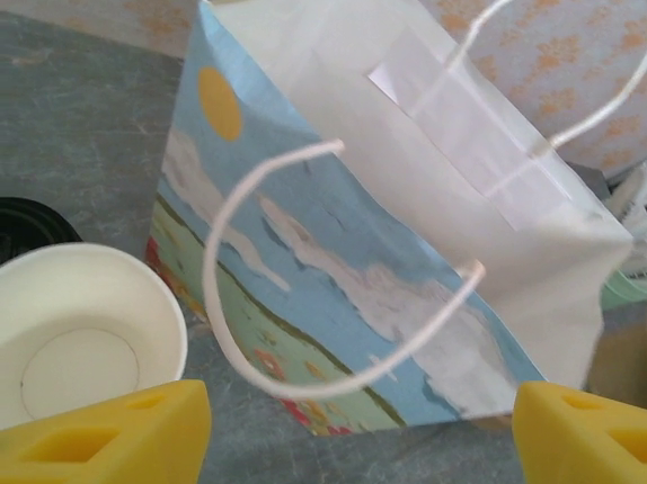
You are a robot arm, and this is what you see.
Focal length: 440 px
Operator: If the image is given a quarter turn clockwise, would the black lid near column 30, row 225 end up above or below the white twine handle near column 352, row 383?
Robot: above
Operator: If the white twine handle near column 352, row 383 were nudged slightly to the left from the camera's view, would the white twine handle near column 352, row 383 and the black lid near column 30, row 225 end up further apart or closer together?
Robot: closer together
